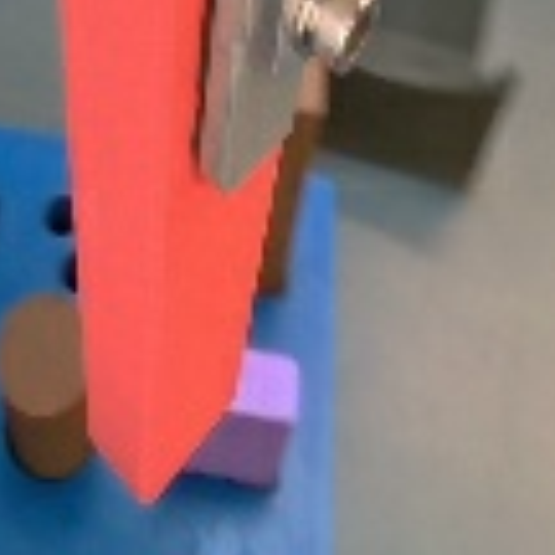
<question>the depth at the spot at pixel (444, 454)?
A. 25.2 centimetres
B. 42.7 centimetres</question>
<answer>B.</answer>
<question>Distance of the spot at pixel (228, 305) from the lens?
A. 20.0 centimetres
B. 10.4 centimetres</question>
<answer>A.</answer>
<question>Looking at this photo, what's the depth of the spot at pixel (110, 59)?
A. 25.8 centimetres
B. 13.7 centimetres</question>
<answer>B.</answer>
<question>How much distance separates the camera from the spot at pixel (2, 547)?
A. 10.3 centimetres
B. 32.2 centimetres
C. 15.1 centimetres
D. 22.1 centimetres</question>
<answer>B.</answer>
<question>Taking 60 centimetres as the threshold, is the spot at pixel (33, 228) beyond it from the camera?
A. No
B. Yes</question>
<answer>A.</answer>
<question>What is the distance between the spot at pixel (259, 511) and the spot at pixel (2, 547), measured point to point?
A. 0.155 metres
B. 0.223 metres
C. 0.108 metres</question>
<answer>C.</answer>
